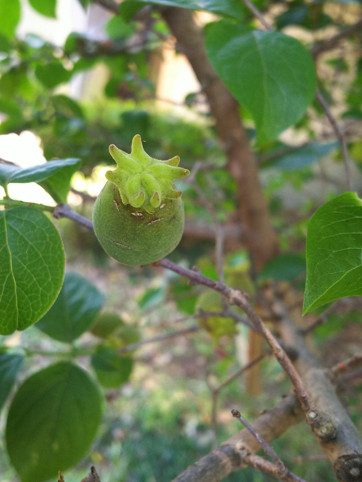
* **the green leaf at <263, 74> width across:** 0.04 meters
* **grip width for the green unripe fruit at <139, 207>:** 0.03 meters
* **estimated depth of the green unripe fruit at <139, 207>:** 0.19 meters
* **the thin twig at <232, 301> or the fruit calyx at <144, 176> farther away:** The thin twig
